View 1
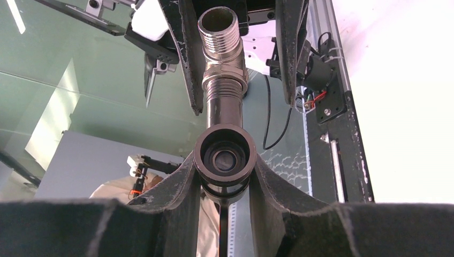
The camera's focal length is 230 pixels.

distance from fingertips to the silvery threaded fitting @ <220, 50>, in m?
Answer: It's 0.065 meters.
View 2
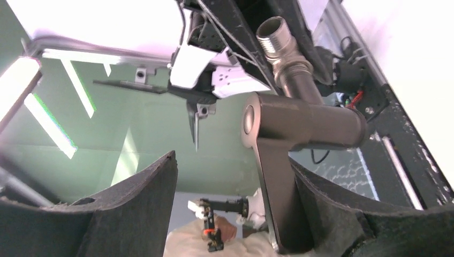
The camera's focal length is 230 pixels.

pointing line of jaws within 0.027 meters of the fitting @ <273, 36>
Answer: No.
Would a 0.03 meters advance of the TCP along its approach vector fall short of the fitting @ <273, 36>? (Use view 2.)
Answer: Yes.
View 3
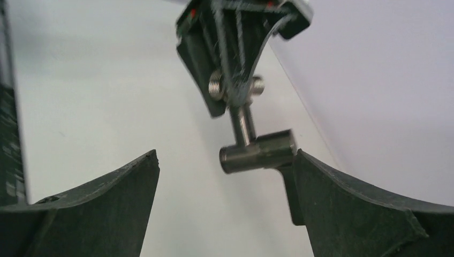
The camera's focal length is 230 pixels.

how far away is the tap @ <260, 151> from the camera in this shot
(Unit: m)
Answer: Somewhere near 0.188 meters.
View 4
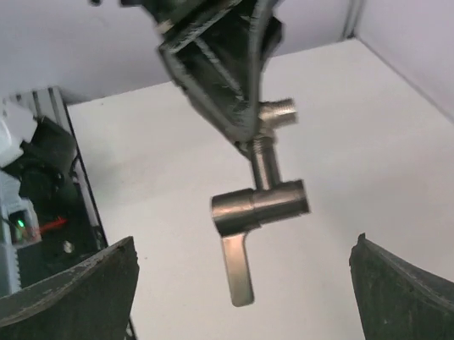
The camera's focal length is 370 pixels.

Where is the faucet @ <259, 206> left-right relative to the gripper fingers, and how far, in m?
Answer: For the faucet @ <259, 206>: 0.009 meters to the right.
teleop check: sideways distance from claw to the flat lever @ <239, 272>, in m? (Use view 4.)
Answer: I'd say 0.004 meters to the left.
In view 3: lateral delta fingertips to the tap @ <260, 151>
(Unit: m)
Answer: 0.027 meters to the right, roughly.
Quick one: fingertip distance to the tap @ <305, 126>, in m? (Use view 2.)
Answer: Close to 0.056 meters.
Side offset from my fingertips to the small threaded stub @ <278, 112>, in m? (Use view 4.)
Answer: Estimate: 0.023 meters to the right.
